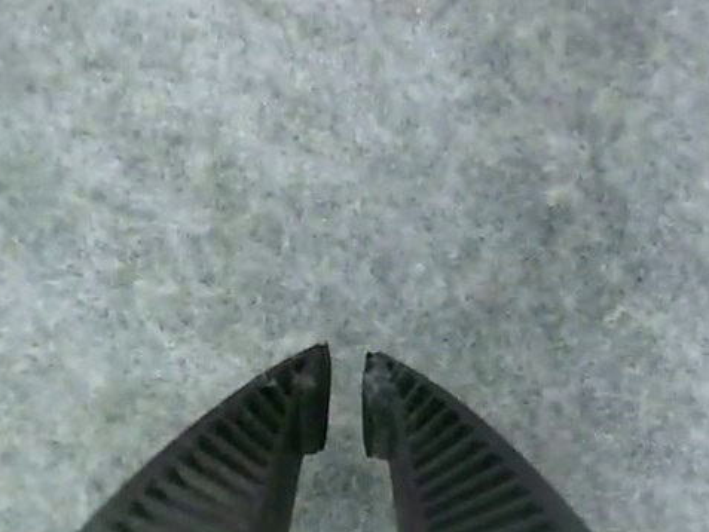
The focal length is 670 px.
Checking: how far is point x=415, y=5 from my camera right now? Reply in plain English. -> In camera coordinates, point x=415, y=5 has a depth of 14.7 centimetres.
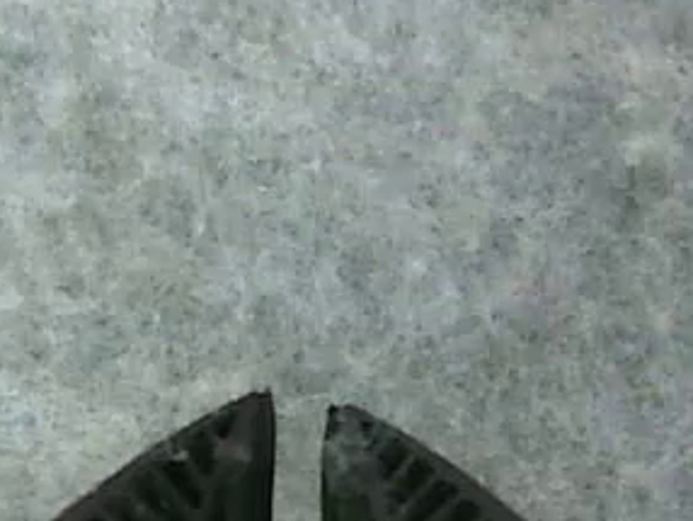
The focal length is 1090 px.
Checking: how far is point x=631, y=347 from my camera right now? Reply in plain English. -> In camera coordinates, point x=631, y=347 has a depth of 14.6 centimetres.
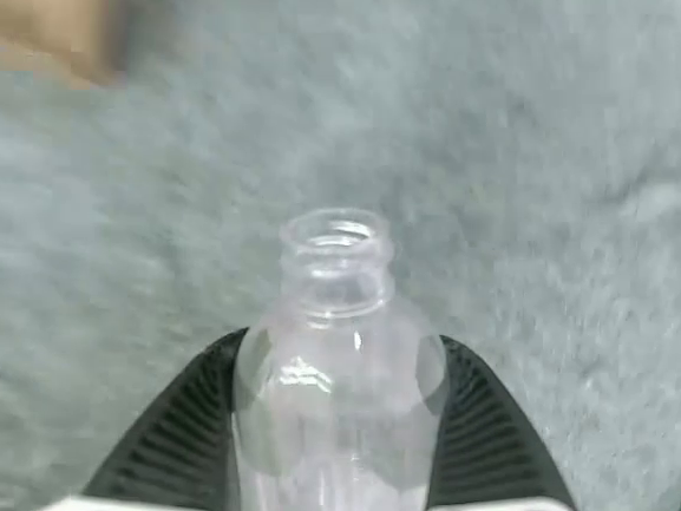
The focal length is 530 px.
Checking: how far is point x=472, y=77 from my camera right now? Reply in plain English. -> In camera coordinates, point x=472, y=77 has a depth of 25.2 centimetres.
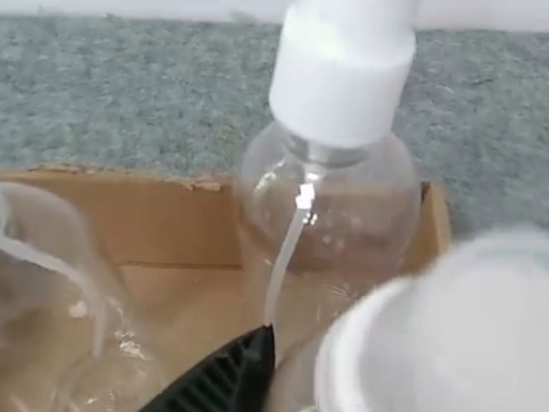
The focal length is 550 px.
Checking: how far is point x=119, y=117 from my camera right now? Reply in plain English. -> In camera coordinates, point x=119, y=117 has a depth of 26.5 centimetres.
